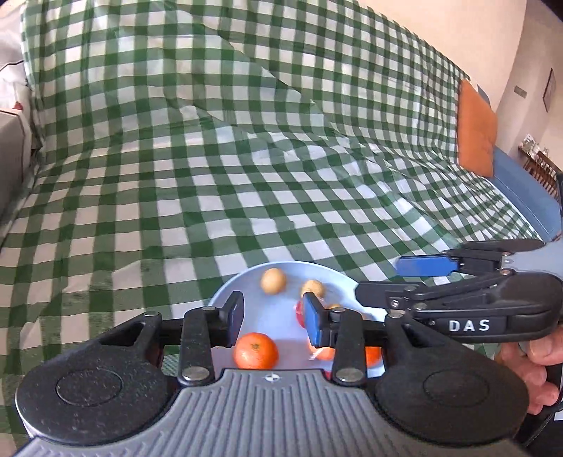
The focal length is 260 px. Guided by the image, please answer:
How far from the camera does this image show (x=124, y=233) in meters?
0.289

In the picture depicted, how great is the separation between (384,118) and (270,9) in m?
0.451

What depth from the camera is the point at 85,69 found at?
0.324 m

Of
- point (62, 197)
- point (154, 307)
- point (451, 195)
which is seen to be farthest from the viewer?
point (451, 195)

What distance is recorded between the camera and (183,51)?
40.6cm

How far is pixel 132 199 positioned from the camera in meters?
0.334

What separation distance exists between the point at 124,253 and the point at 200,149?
26.1 cm

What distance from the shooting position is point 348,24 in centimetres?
50.6

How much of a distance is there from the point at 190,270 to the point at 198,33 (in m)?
0.456

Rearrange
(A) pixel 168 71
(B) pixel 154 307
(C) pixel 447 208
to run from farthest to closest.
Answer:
(C) pixel 447 208
(A) pixel 168 71
(B) pixel 154 307

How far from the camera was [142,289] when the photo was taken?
245mm

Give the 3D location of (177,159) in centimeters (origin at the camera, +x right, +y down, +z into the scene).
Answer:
(-17.2, -13.2, 42.9)

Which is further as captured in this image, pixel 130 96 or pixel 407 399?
pixel 130 96

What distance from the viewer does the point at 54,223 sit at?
0.853ft

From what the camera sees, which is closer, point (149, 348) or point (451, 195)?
point (149, 348)

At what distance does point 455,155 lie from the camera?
878mm

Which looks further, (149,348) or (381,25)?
(381,25)

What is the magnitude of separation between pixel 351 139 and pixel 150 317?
640 millimetres

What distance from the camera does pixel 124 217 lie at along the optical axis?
30.8cm

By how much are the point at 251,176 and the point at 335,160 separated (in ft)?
0.616

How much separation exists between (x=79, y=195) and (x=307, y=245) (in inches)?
13.55

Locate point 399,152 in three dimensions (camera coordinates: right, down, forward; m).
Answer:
(0.378, -0.248, 0.699)

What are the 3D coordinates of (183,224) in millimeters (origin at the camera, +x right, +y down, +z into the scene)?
(-119, -13, 328)
